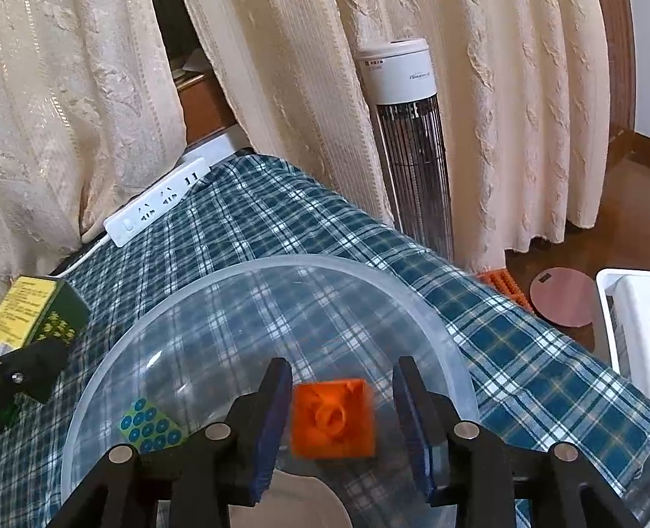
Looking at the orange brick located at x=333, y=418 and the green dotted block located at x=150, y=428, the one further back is the green dotted block.
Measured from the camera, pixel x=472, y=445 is 2.6 in away.
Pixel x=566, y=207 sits 38.4 in from the camera.
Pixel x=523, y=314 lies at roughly 6.2 in from the camera.
